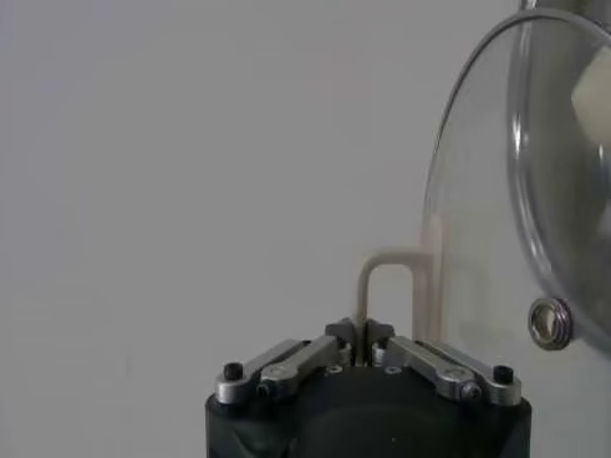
distance camera the spot at pixel (x=194, y=276)
Reply in plain English.
Answer:
The distance from the camera to the spot at pixel (x=194, y=276) is 52.4 centimetres.
Along the viewing direction, how far away is the spot at pixel (x=274, y=31)? Reply in plain English.
Answer:
Relative to the camera, the spot at pixel (x=274, y=31) sits at a depth of 51.9 centimetres.
Depth reading at the spot at pixel (x=112, y=29)? Reply in plain English.
Answer:
The depth at the spot at pixel (x=112, y=29) is 52.9 centimetres.
i need the depth for the spot at pixel (x=357, y=254)
Reply in plain English.
Answer:
The range from the camera to the spot at pixel (x=357, y=254) is 51.1 centimetres.
Report the depth value at the spot at pixel (x=392, y=140). Reply in plain English.
Answer:
The image puts the spot at pixel (x=392, y=140) at a depth of 51.2 centimetres.
how far apart the spot at pixel (x=194, y=276) and the spot at pixel (x=324, y=191)
Reply in plain English.
Answer:
Measured in 3D, the distance from the spot at pixel (x=194, y=276) to the spot at pixel (x=324, y=191) is 19.5 centimetres.
Please compute the straight-line distance between the spot at pixel (x=392, y=140) and the spot at pixel (x=357, y=254). Reply in plain English.
Answer:
The distance of the spot at pixel (x=392, y=140) from the spot at pixel (x=357, y=254) is about 15.1 centimetres.
From where this photo was taken, how far away is the spot at pixel (x=133, y=158)? Reply in plain English.
Answer:
The spot at pixel (x=133, y=158) has a depth from the camera of 52.6 centimetres.
